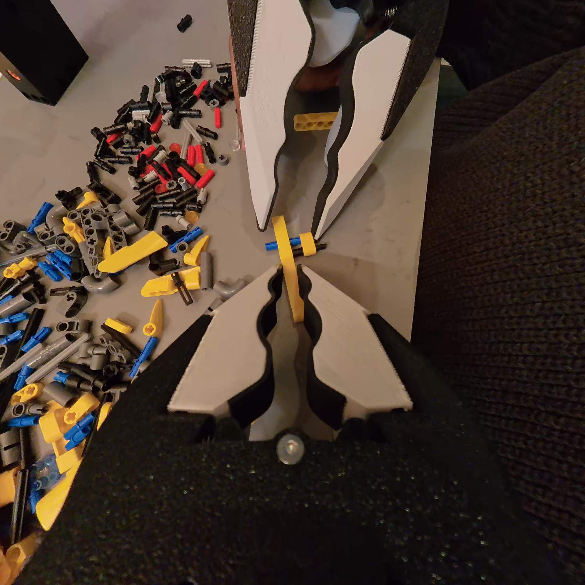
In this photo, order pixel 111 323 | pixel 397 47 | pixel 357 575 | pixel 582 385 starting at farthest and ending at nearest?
pixel 111 323 > pixel 397 47 > pixel 582 385 > pixel 357 575

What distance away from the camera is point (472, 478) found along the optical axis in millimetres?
51

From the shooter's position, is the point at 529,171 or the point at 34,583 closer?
the point at 34,583

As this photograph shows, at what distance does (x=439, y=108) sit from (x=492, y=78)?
1.68 inches

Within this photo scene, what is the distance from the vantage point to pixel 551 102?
0.124 meters

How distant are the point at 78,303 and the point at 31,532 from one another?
11.7cm

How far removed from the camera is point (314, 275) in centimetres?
12.2

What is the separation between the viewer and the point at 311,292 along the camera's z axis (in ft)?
0.356

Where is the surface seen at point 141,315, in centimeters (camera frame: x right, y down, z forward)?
(-9.4, 1.4, 15.2)

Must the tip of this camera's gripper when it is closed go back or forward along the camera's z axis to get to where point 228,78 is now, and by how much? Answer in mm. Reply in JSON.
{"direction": "forward", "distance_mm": 42}

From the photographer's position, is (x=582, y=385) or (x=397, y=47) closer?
(x=582, y=385)

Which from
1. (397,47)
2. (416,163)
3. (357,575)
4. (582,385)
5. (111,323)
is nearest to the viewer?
(357,575)

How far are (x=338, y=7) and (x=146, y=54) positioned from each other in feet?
0.606

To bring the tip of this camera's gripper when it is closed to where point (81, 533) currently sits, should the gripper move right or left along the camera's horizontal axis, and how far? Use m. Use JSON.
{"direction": "left", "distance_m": 0.037}

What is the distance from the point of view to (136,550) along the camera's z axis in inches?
1.55

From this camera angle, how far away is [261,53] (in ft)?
0.350

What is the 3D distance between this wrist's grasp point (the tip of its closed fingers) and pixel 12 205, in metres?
0.203

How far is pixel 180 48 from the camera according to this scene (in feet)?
0.687

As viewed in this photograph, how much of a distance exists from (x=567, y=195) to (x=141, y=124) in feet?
0.840

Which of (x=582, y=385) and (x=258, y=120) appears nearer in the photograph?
(x=582, y=385)

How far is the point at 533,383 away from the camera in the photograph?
102 millimetres

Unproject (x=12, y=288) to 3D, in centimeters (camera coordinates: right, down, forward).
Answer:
(-17.2, -0.3, 15.1)

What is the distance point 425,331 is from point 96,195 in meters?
0.232

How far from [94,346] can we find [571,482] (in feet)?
0.737

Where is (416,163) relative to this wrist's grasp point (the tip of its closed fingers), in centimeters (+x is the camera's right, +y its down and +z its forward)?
(9.0, -8.0, 2.6)

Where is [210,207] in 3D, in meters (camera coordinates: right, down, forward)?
(-0.057, -0.059, 0.171)

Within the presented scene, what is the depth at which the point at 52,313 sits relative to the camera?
153 millimetres
